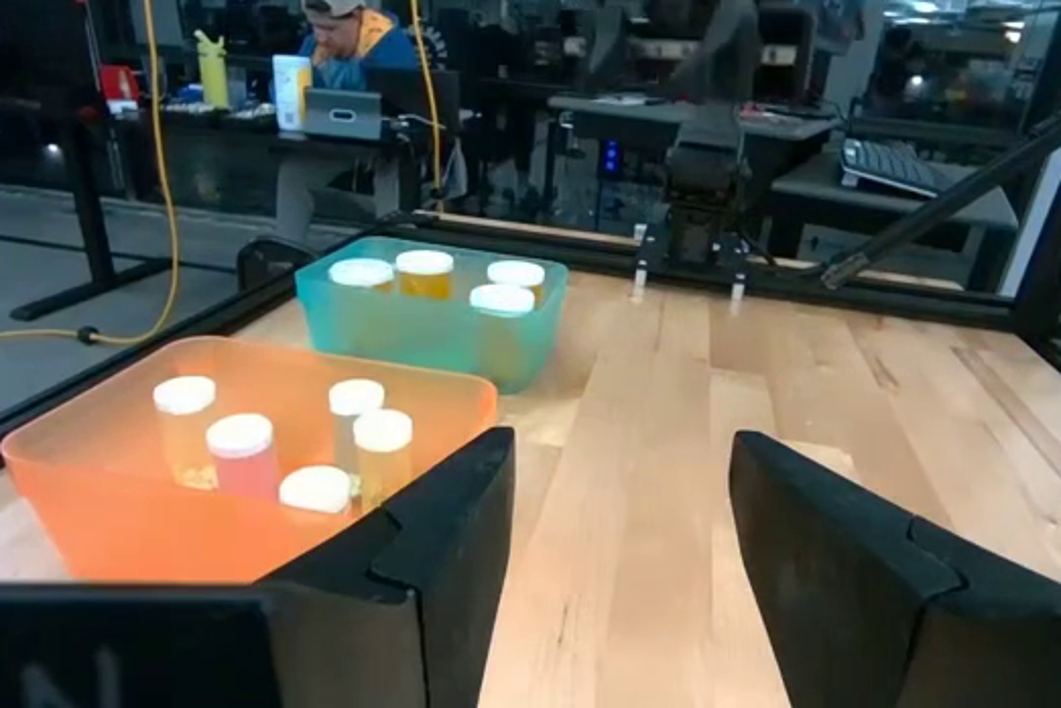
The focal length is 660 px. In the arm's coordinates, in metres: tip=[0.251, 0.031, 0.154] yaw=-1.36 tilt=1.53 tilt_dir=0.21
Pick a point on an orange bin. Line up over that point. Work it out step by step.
Orange bin: pixel (139, 527)
Spot straight below the gripper: below the picture
Offset right in the picture ≈ -0.171 m
Offset up in the picture ≈ 0.124 m
Picture right, in the arm's axes = (cos(yaw), sin(yaw)) = (cos(-1.36), sin(-1.36)) = (0.209, -0.978)
Picture up, in the arm's axes = (-sin(yaw), cos(yaw)) = (0.978, 0.209)
Move = offset right * picture right + offset up * picture up = -0.171 * (0.209, -0.978) + 0.124 * (0.978, 0.209) = (0.086, 0.193) m
Goal = tip + move = (0.251, 0.031) + (0.086, 0.193) = (0.337, 0.224) m
Distance to move = sqrt(0.086^2 + 0.193^2) = 0.211 m
Lined up already (within 0.02 m)? 0.211 >= 0.02, so no
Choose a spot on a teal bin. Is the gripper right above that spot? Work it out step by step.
Teal bin: pixel (383, 324)
Spot straight below the gripper: below the picture
Offset right in the picture ≈ -0.131 m
Offset up in the picture ≈ 0.348 m
Picture right, in the arm's axes = (cos(yaw), sin(yaw)) = (cos(-1.36), sin(-1.36)) = (0.209, -0.978)
Picture up, in the arm's axes = (-sin(yaw), cos(yaw)) = (0.978, 0.209)
Move = offset right * picture right + offset up * picture up = -0.131 * (0.209, -0.978) + 0.348 * (0.978, 0.209) = (0.313, 0.201) m
Goal = tip + move = (0.251, 0.031) + (0.313, 0.201) = (0.564, 0.232) m
Distance to move = sqrt(0.313^2 + 0.201^2) = 0.372 m
Lined up (within 0.02 m)? 0.372 >= 0.02, so no
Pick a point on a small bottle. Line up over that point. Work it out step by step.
Small bottle: pixel (242, 444)
Spot straight below the gripper: below the picture
Offset right in the picture ≈ -0.144 m
Offset up in the picture ≈ 0.159 m
Picture right, in the arm's axes = (cos(yaw), sin(yaw)) = (cos(-1.36), sin(-1.36)) = (0.209, -0.978)
Picture up, in the arm's axes = (-sin(yaw), cos(yaw)) = (0.978, 0.209)
Move = offset right * picture right + offset up * picture up = -0.144 * (0.209, -0.978) + 0.159 * (0.978, 0.209) = (0.125, 0.174) m
Goal = tip + move = (0.251, 0.031) + (0.125, 0.174) = (0.376, 0.205) m
Distance to move = sqrt(0.125^2 + 0.174^2) = 0.214 m
Lined up already (within 0.02 m)? 0.214 >= 0.02, so no
